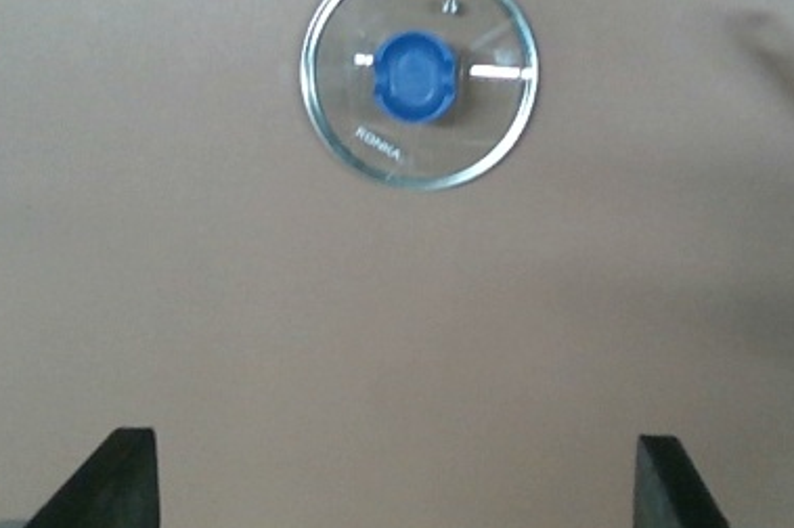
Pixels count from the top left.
The distance from the gripper fingertips to the lid is what? Say it as you would aloud.
Forty centimetres.

